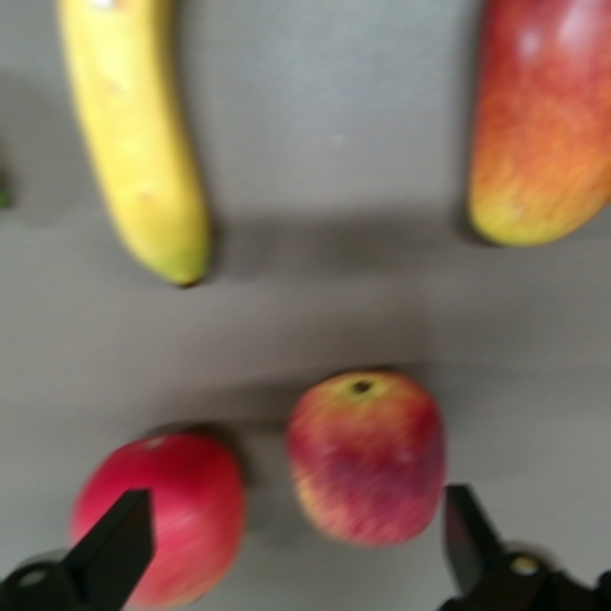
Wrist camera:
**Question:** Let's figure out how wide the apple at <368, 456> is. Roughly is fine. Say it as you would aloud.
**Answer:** seven centimetres

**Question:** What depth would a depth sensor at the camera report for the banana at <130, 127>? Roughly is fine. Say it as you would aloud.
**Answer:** eighteen centimetres

